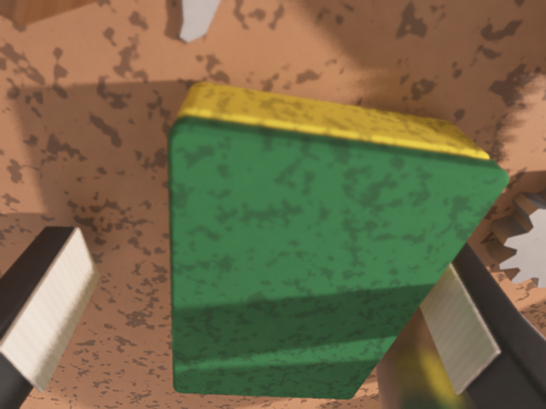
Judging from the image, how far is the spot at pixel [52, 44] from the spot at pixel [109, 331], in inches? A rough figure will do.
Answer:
4
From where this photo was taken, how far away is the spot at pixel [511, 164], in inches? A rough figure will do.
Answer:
4
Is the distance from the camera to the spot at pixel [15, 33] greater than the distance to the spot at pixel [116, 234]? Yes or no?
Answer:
no
